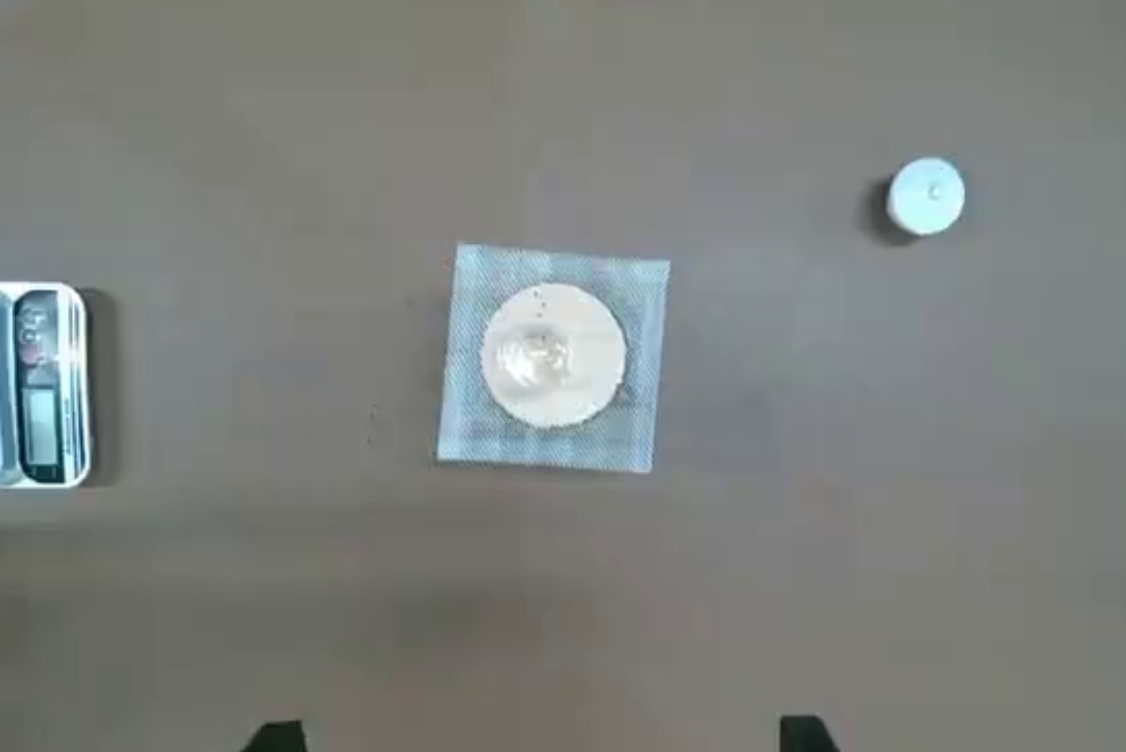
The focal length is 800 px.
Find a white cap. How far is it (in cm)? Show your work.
Location: (926, 201)
Endpoints: (927, 158), (927, 235)
Apparent span = 235 − 158 = 77 px
Actual span ≈ 5.2 cm
Distance = focal length × actual span ÷ apparent span = 800 × 5.2 ÷ 77 = 54.0 cm
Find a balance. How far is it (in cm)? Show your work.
Location: (9, 388)
Endpoints: (10, 282), (10, 487)
Apparent span = 487 − 282 = 205 px
Actual span ≈ 14.8 cm
Distance = focal length × actual span ÷ apparent span = 800 × 14.8 ÷ 205 = 57.8 cm
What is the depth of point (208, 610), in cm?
60.7
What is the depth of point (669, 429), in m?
0.598
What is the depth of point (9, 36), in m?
0.580
